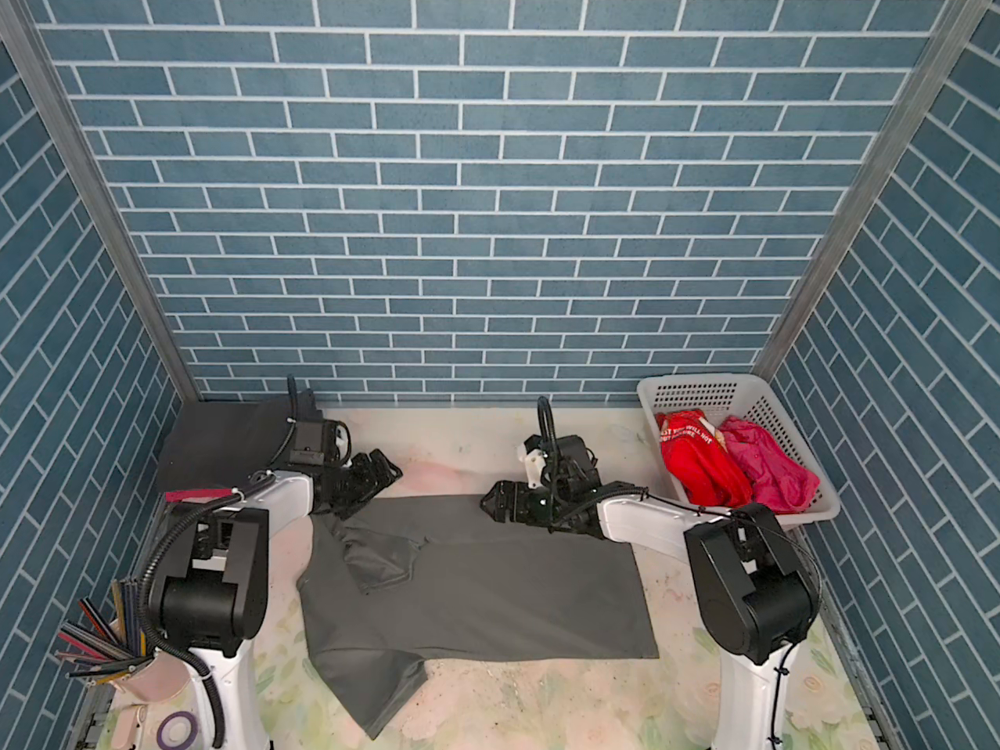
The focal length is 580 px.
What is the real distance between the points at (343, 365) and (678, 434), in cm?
65.9
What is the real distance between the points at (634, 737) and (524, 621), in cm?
22.4
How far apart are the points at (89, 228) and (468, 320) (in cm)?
64.4
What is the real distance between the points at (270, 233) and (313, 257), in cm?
7.8
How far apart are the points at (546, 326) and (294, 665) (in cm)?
75.1
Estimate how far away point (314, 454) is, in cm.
82.8
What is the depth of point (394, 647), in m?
0.900
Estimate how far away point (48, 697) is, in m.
0.809
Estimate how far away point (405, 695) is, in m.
0.830
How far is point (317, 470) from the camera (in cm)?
78.6
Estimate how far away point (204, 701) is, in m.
0.586
